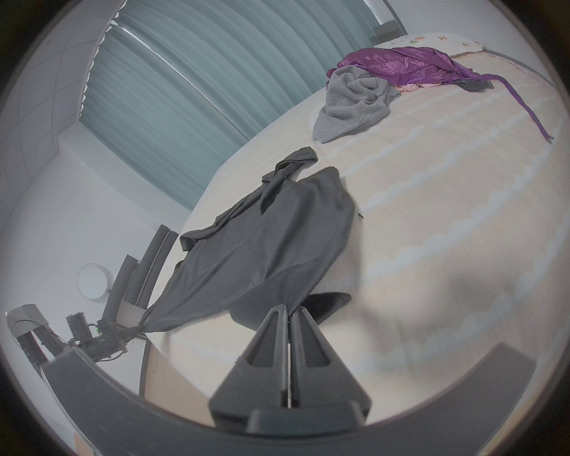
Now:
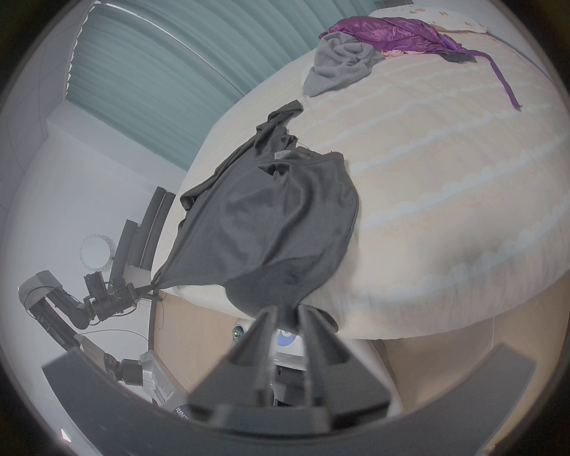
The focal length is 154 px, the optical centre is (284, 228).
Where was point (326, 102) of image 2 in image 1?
[344, 150]
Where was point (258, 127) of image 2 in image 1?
[264, 179]
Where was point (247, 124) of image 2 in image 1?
[251, 171]
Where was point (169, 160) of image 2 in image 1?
[175, 199]
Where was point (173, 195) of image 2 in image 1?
[176, 234]
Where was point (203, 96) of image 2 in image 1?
[210, 139]
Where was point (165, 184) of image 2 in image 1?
[168, 223]
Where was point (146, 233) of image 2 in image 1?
[145, 270]
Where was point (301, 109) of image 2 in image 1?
[315, 159]
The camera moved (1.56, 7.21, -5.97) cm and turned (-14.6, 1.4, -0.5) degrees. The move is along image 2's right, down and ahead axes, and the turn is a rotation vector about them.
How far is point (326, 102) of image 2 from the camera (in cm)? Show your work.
Match in image 1: (344, 150)
Lens distortion: too large to triangulate
Depth by eye ≈ 27.5 cm
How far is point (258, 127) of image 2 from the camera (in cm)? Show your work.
Match in image 1: (264, 179)
Lens distortion: too large to triangulate
Depth by eye ≈ 36.3 cm
